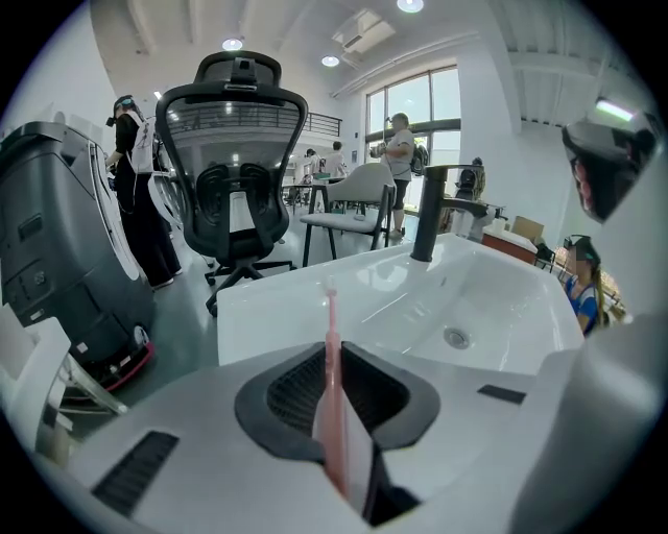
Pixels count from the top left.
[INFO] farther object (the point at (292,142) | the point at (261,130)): the point at (292,142)
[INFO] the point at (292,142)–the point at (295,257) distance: 1.009 m
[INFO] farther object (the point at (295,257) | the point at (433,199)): the point at (295,257)
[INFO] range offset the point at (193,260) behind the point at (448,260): 0.951 m
